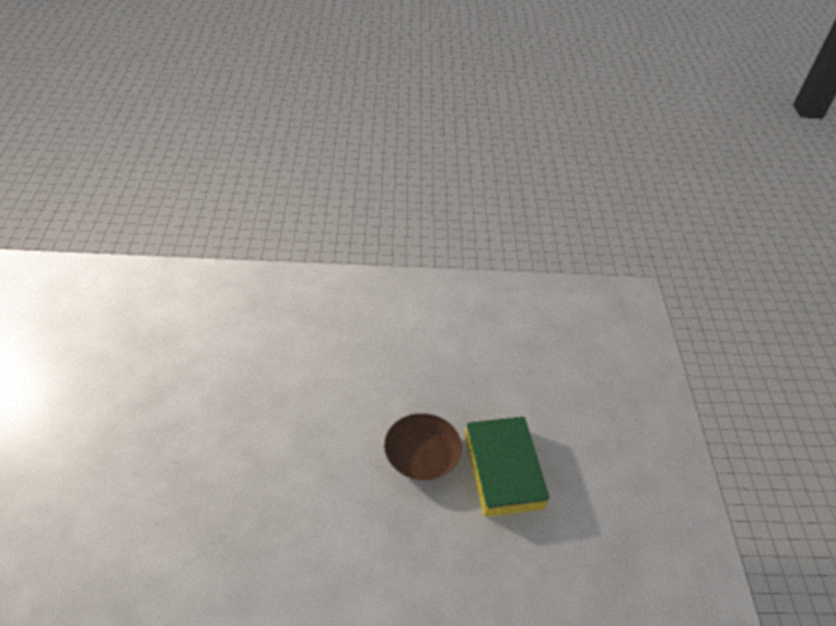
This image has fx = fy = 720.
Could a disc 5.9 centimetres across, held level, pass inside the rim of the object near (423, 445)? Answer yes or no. Yes.
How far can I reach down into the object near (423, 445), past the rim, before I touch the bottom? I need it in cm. 1.9 centimetres.
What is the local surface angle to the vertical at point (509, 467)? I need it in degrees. 90°.
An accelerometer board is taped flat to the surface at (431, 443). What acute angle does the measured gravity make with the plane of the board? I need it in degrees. 90°.
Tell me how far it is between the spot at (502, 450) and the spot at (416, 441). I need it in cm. 10.6 centimetres.
